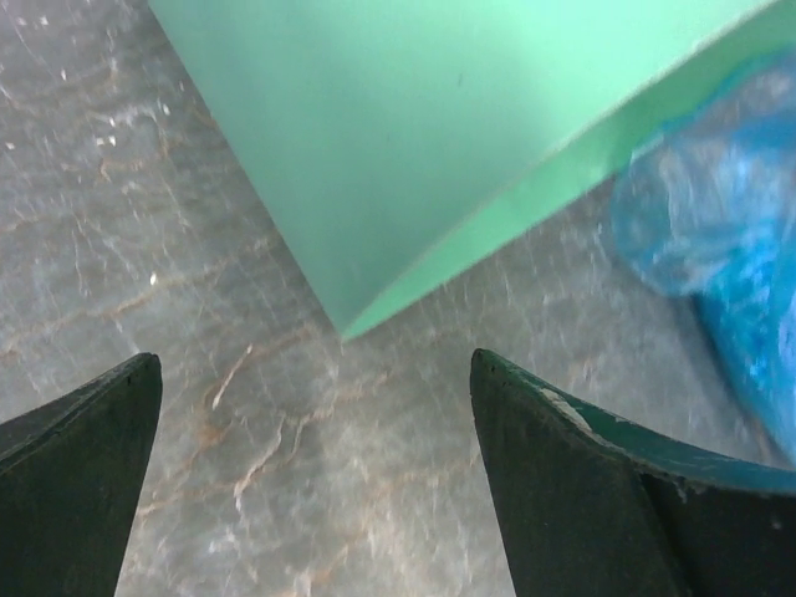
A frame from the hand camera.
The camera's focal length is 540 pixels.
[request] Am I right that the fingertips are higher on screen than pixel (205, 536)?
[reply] yes
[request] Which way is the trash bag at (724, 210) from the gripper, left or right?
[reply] right
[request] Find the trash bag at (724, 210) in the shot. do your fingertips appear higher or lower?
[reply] lower
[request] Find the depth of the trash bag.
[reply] 0.246 m
